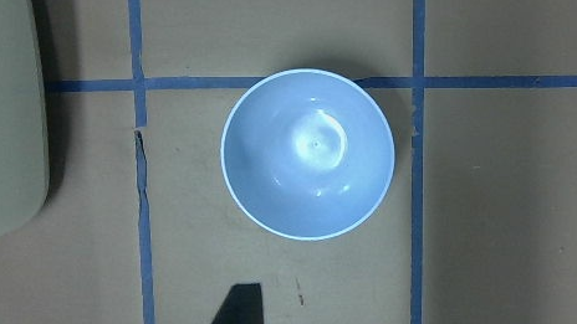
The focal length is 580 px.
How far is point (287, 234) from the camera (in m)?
0.464
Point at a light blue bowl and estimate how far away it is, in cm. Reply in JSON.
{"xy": [309, 150], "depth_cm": 50.5}
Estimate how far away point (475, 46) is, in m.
0.492
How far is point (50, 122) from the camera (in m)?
0.514
